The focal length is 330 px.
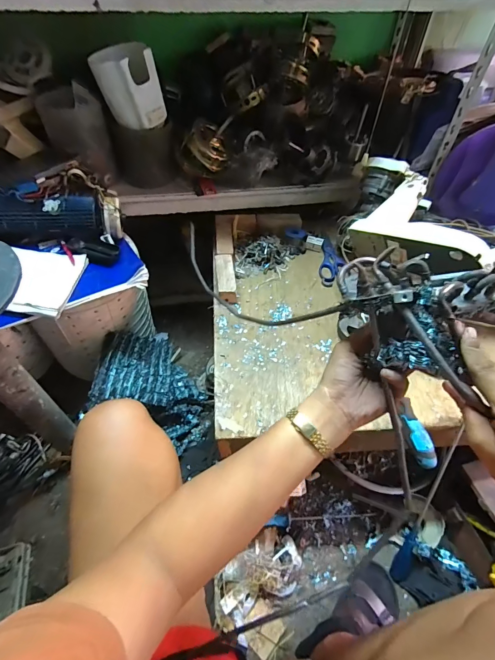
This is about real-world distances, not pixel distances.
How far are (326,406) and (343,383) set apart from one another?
0.094 feet

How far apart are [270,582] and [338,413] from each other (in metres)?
0.532

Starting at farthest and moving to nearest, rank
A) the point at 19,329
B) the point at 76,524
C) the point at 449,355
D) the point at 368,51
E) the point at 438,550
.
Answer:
the point at 368,51, the point at 19,329, the point at 438,550, the point at 76,524, the point at 449,355

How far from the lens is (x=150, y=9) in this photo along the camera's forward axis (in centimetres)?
57.3

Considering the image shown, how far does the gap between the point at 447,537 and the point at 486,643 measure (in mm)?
421

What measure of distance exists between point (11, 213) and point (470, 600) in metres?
0.991

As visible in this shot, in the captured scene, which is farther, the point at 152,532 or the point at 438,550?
the point at 438,550

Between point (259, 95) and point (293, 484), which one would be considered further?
point (259, 95)

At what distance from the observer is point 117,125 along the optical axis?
77.1 cm

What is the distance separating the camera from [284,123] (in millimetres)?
830

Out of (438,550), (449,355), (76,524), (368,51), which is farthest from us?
(368,51)

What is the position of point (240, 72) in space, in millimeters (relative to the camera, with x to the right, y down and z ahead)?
(-19, -649, 843)

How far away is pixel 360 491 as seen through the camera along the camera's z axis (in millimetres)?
789

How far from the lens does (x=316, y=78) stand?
2.801 feet

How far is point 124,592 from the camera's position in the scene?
23.8cm

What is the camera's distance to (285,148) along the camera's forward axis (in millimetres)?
832

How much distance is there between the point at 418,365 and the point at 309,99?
0.851 metres

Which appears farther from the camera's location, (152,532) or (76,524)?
(76,524)

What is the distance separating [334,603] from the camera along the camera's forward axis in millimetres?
675

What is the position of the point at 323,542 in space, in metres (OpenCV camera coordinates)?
(0.168, 0.472, 0.743)

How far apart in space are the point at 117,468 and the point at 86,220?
56.6 centimetres

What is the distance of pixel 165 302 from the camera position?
1.117 m

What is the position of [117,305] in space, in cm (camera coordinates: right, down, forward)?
(-29.5, -5.6, 76.0)
